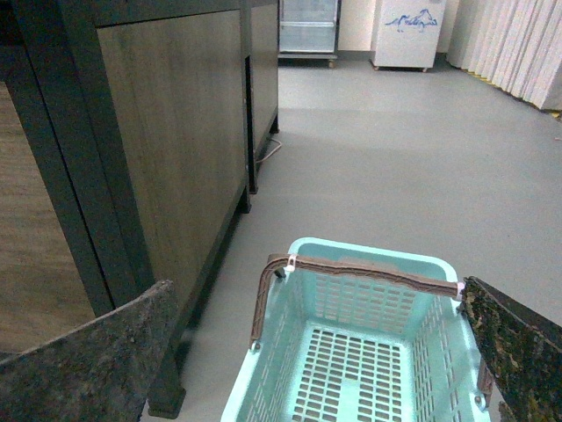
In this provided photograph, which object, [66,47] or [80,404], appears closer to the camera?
[80,404]

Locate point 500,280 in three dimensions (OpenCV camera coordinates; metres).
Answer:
(0.530, 0.157, 0.839)

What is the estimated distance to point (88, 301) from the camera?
0.467 m

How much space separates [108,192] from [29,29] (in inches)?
5.84

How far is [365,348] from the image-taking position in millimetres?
672

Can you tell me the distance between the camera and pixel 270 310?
1.580ft

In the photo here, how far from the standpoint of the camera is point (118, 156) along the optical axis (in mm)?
363

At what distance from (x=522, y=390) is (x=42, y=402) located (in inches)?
3.80

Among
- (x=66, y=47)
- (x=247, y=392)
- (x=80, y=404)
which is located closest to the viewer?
(x=80, y=404)

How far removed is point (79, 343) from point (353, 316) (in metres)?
0.669

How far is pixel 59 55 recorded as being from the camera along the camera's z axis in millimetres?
289

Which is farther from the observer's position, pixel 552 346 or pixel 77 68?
pixel 77 68

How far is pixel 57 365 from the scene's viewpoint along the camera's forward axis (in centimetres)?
6.2

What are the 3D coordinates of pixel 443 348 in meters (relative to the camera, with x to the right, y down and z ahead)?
(0.239, 0.194, 0.509)

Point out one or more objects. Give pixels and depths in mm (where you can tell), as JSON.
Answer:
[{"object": "dark wooden cabinet", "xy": [168, 132], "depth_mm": 493}, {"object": "white appliance", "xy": [404, 30]}]

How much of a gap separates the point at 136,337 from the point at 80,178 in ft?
1.058

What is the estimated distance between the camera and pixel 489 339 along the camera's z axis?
8.8 cm

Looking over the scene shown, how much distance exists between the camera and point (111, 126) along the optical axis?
1.137 ft
